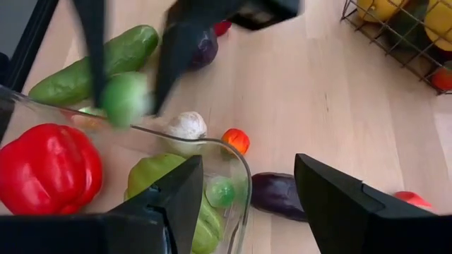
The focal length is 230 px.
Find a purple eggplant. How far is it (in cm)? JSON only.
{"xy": [277, 195], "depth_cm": 21.1}
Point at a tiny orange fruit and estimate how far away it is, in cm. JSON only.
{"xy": [236, 140], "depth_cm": 24.0}
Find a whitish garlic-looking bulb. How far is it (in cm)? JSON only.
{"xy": [185, 127], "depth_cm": 23.3}
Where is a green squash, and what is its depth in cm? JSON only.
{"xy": [150, 168], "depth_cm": 20.2}
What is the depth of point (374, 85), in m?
0.29
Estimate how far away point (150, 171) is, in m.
0.20
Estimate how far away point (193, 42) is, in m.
0.13
